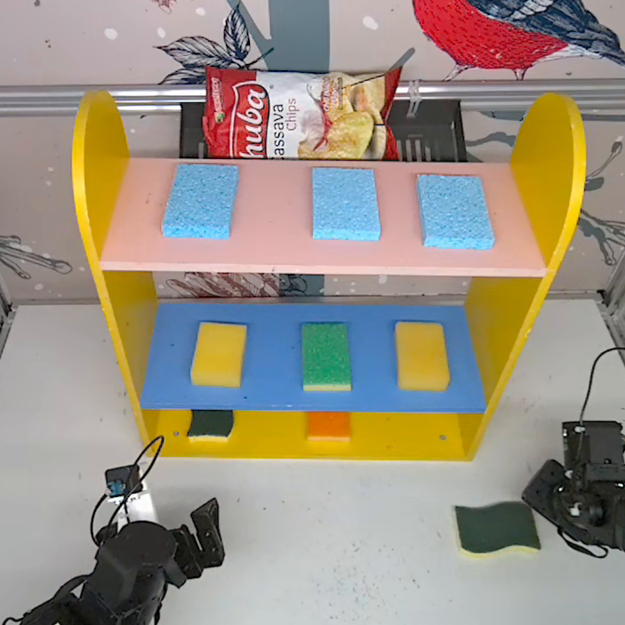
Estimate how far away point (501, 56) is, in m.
0.938
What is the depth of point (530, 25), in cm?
90.2
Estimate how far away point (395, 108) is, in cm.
91.0
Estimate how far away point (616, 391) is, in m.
1.107
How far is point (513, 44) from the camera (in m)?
0.920
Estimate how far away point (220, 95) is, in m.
0.888
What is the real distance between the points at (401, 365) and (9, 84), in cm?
70.1
